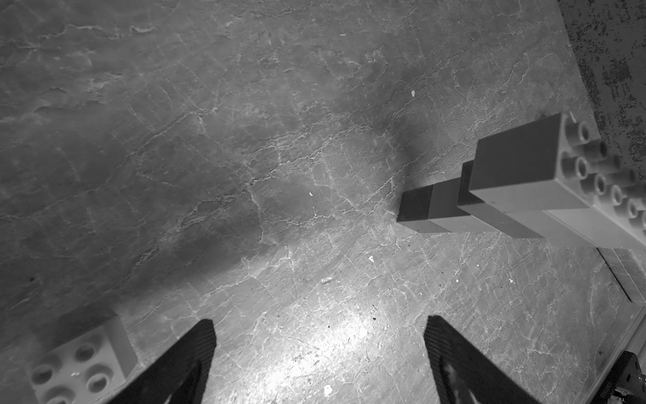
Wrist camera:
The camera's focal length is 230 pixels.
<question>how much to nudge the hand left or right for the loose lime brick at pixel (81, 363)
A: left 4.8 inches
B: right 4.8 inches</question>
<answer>A</answer>
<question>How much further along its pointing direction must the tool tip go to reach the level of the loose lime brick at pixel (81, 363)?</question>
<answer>0.2 inches</answer>
